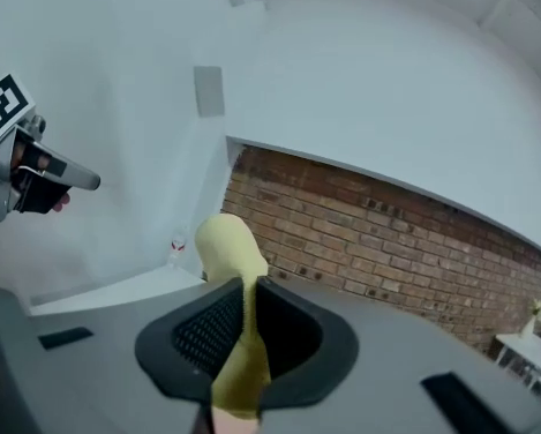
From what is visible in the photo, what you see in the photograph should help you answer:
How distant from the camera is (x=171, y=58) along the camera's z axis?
1.398 feet

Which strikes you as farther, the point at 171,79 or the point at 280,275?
the point at 280,275

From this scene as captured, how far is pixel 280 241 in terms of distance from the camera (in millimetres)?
868

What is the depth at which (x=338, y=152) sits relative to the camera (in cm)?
67.0

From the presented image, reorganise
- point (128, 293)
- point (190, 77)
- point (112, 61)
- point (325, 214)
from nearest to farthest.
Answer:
point (112, 61), point (128, 293), point (190, 77), point (325, 214)

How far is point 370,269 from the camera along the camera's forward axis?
0.810m

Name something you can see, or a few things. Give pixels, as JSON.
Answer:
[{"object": "cloth", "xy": [245, 375]}]

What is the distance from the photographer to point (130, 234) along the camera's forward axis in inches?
21.65

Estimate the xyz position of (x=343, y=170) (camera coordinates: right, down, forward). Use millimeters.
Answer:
(360, -221, 813)

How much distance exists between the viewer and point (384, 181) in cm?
78.6

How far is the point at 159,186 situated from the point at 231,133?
39.8 centimetres

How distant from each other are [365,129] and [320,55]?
0.451 m

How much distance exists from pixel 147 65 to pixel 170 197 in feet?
1.787

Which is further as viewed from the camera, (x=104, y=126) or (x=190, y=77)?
(x=190, y=77)

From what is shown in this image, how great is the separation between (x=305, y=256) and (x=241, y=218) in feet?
1.212

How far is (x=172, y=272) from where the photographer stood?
26.42 inches

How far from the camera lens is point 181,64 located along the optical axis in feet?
1.570

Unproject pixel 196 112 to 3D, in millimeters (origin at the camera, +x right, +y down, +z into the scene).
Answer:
(-337, -482, 672)
